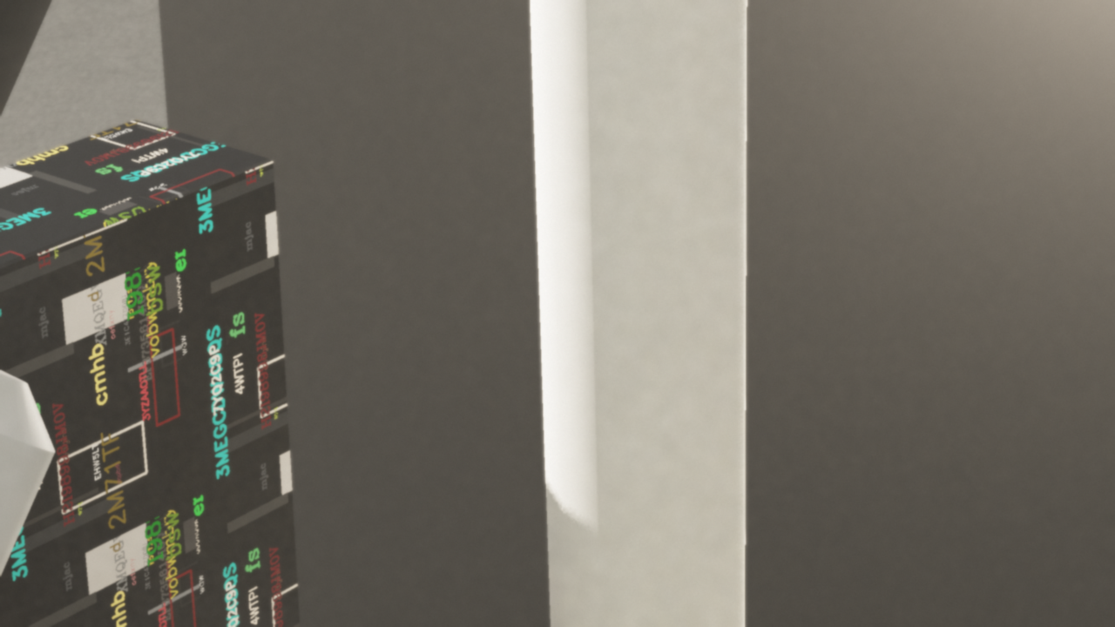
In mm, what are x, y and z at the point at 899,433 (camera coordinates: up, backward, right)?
(-52, -1203, 148)

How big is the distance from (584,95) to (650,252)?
39mm

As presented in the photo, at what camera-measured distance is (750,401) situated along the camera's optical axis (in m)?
1.208

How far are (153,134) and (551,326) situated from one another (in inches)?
7.96

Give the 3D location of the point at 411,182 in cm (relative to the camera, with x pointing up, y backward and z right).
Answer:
(5.6, -119.3, -6.3)

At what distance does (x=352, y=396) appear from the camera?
124.0 centimetres

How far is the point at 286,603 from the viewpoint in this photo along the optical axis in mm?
831

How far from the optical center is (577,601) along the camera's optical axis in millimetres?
666

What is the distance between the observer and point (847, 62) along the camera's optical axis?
3.740 ft

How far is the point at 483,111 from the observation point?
117.5 centimetres

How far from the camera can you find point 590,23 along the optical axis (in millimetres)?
597

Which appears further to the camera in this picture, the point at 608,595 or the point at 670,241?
the point at 608,595

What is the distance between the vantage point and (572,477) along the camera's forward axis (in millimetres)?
651

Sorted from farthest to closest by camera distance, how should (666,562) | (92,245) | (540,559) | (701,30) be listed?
1. (540,559)
2. (92,245)
3. (666,562)
4. (701,30)

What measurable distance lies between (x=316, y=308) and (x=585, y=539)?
58.3 cm

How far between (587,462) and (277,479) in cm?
19.1

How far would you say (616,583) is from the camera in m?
0.657

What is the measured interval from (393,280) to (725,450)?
578mm

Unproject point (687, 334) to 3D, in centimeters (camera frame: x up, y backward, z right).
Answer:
(-0.5, -62.8, 3.0)

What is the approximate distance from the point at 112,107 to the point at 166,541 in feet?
11.710

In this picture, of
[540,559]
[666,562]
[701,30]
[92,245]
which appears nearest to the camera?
[701,30]

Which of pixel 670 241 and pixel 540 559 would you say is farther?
pixel 540 559

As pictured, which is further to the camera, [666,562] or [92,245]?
[92,245]
